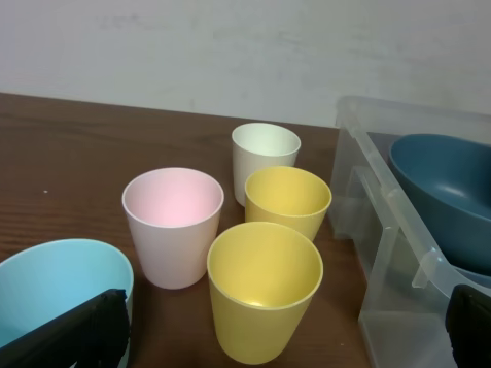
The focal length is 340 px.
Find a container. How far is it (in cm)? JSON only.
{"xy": [396, 281], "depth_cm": 22.3}
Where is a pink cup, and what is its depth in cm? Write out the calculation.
Pixel: (172, 197)
Edge pixels: (173, 168), (173, 288)
Size in the image = 288 - 168 = 120 px
Physical size ≈ 10.0 cm
Depth = focal length × physical size / size in the image = 340 × 10.0 / 120 = 28.3 cm
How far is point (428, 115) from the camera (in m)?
0.379
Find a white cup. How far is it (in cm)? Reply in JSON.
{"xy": [266, 143], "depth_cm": 39.0}
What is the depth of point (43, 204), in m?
0.343
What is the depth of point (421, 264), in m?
0.175
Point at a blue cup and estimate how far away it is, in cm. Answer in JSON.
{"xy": [60, 272], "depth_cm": 20.8}
